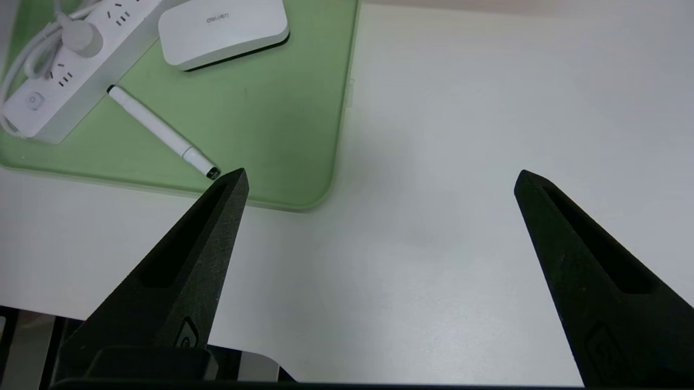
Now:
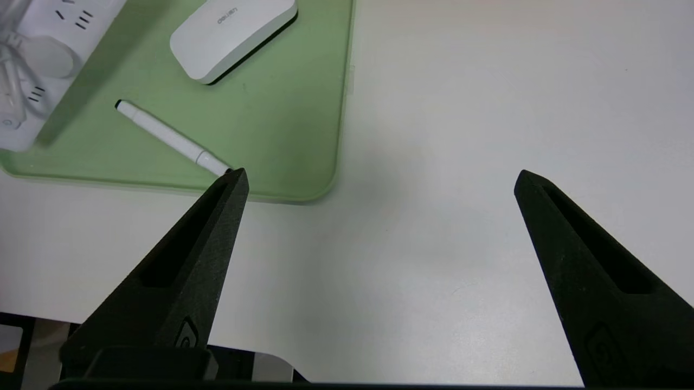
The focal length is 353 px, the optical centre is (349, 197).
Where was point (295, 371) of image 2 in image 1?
[282, 371]
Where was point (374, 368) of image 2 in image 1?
[361, 370]
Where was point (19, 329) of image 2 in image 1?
[3, 318]
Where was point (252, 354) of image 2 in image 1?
[240, 353]
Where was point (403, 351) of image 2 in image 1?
[388, 355]
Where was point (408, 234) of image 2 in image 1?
[398, 245]
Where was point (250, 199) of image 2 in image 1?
[249, 202]
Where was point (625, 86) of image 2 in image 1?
[607, 115]
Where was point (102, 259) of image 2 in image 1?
[96, 255]
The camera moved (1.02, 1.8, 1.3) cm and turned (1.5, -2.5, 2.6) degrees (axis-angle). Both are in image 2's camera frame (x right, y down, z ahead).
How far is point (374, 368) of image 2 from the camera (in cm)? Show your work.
In image 1: (361, 370)
Lens distortion: small
Without the rotation = (361, 370) rotated by (-1.5, 2.5, -2.6) degrees = (385, 381)
Shift in y = 381 − 368 = 13 px
Pixels from centre = 381 − 197 = 184 px
Depth = (focal length × move down − pixels from centre × move ahead) / shift = (353 × 1.8 − 184 × 1.3) / 13 = (635.4 − 239.2) / 13 = 396.2 / 13 = 30.5 cm
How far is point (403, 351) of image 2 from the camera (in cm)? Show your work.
In image 1: (388, 355)
Lens distortion: small
Without the rotation = (388, 355) rotated by (-1.5, 2.5, -2.6) degrees = (412, 365)
Shift in y = 365 − 351 = 14 px
Pixels from centre = 365 − 197 = 168 px
Depth = (focal length × move down − pixels from centre × move ahead) / shift = (353 × 1.8 − 168 × 1.3) / 14 = (635.4 − 218.4) / 14 = 417 / 14 = 29.8 cm
